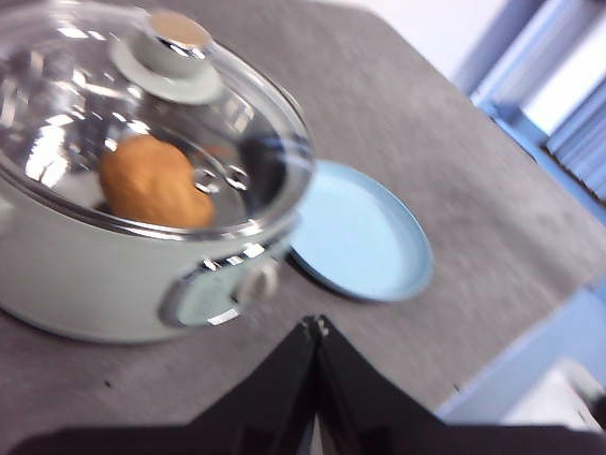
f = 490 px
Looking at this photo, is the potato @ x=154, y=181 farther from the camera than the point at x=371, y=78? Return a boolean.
False
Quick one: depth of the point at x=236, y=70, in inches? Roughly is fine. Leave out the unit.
17
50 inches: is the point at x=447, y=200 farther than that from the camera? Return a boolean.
False
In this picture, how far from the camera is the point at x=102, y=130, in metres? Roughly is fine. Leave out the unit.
0.40
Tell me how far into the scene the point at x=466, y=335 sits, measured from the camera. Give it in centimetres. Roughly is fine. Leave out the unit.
53
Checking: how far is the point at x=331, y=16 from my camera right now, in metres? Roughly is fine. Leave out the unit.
1.03
